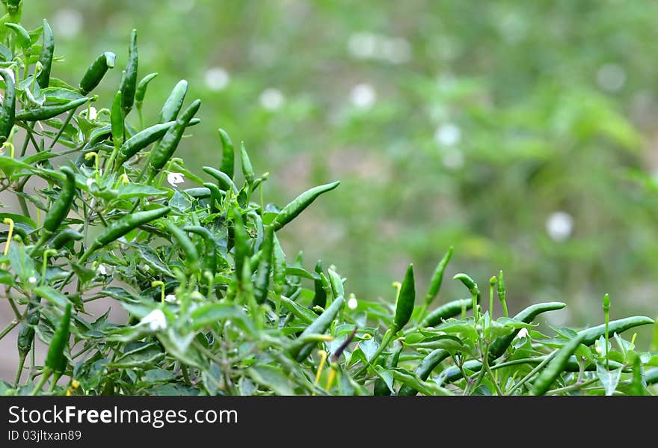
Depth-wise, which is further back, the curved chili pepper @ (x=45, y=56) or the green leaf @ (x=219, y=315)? curved chili pepper
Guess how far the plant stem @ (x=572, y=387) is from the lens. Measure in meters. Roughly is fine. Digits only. 0.80
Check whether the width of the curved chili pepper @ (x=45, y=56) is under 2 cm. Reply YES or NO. YES.
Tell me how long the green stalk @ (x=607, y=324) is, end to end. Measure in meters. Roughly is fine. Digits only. 0.05
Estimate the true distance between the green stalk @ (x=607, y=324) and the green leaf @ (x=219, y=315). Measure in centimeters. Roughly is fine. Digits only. 26
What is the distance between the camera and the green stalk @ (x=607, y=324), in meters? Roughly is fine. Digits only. 0.79
